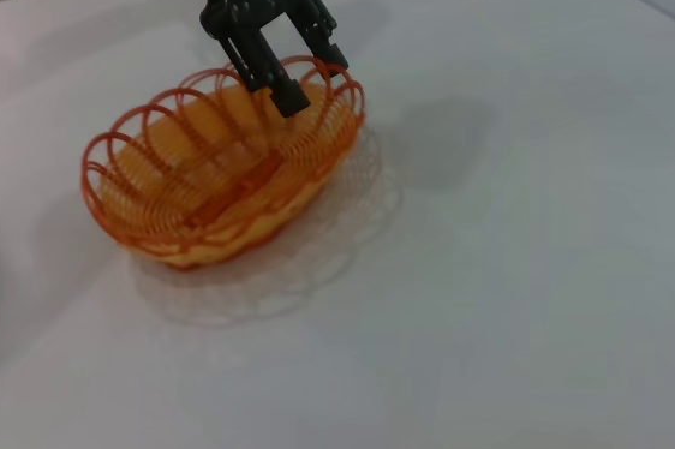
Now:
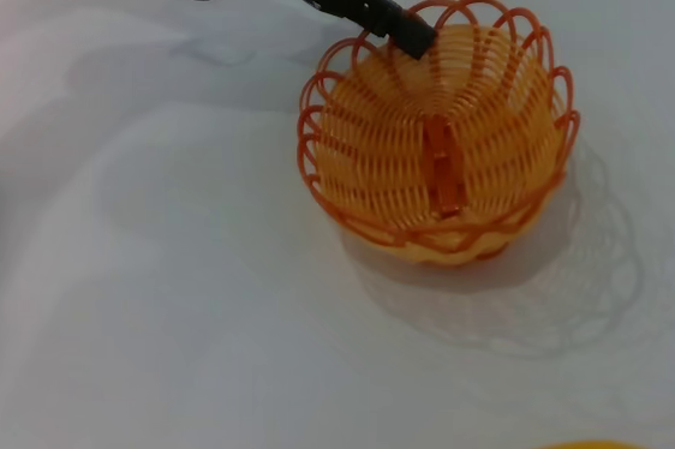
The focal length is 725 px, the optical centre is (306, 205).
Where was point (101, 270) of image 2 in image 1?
[94, 315]
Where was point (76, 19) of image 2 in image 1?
[74, 73]
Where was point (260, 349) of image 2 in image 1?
[248, 394]
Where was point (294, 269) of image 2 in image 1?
[282, 317]
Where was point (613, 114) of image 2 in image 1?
[584, 175]
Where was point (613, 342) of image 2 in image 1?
[584, 391]
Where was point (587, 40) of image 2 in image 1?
[561, 105]
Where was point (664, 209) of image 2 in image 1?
[633, 266]
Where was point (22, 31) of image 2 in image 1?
[21, 83]
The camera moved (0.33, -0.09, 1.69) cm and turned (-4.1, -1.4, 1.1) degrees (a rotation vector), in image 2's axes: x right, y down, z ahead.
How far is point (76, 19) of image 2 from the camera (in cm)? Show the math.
Same point in image 1: (74, 73)
Lens distortion: small
With the camera's turn undone = (74, 73) rotated by (4.1, 1.4, -1.1) degrees = (87, 24)
Disparity in x = 87 - 76 = 11 px
Pixels from centre = 87 - 306 = -219 px
Depth = (focal length * move right - pixels from centre * move ahead) / disparity = (725 * 0.33 - (-219) * 1.69) / 11 = (239.25 - (-370.11)) / 11 = 609.36 / 11 = 55.4 cm
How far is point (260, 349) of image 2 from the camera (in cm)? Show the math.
Same point in image 1: (248, 394)
Lens distortion: small
With the camera's turn undone = (248, 394) rotated by (4.1, 1.4, -1.1) degrees = (270, 340)
Disparity in x = 270 - 260 = 10 px
Pixels from centre = 270 - 306 = -36 px
Depth = (focal length * move right - pixels from centre * move ahead) / disparity = (725 * 0.33 - (-36) * 1.69) / 10 = (239.25 - (-60.84)) / 10 = 300.09 / 10 = 30.0 cm
